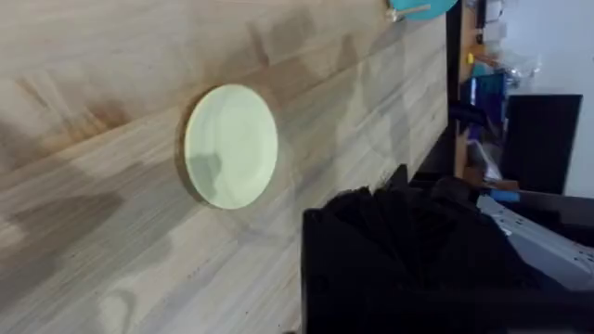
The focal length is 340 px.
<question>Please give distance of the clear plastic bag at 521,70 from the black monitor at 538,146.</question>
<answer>17.8 inches</answer>
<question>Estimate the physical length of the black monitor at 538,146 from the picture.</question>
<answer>21.0 inches</answer>
